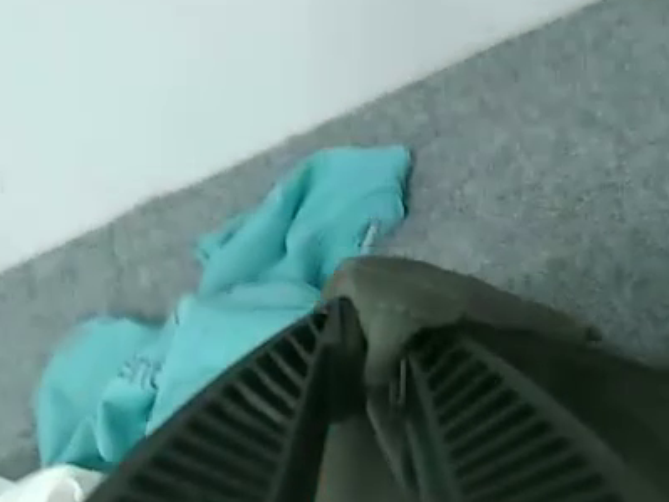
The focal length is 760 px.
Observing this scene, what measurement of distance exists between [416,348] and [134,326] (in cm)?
34.0

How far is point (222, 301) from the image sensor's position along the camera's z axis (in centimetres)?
37.8

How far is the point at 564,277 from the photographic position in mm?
400

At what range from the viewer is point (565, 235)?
1.355 ft

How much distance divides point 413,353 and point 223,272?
0.323 metres

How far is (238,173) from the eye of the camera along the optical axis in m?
0.519

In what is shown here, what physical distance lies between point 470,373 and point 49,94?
0.411m

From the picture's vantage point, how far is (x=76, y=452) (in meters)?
0.412

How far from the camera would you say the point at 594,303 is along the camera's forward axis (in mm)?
388

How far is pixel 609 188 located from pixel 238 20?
240mm

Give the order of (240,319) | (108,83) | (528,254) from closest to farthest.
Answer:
(240,319) → (528,254) → (108,83)

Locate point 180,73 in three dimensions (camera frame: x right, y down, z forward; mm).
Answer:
(-94, -109, 469)

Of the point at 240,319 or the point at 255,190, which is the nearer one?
the point at 240,319

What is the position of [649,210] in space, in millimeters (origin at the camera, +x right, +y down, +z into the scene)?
(174, -22, 403)

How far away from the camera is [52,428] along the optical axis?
429 mm

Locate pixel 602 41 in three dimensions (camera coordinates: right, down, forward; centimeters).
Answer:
(17.5, -13.7, 47.4)

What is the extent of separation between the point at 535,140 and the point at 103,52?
261 mm

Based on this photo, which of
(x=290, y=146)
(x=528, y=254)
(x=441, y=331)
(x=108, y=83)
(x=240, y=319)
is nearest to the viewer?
(x=441, y=331)

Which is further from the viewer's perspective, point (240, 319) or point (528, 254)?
point (528, 254)

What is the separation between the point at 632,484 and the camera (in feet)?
0.280

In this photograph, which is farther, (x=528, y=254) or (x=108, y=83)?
(x=108, y=83)

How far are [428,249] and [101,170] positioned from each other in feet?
0.732

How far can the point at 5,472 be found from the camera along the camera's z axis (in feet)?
1.491
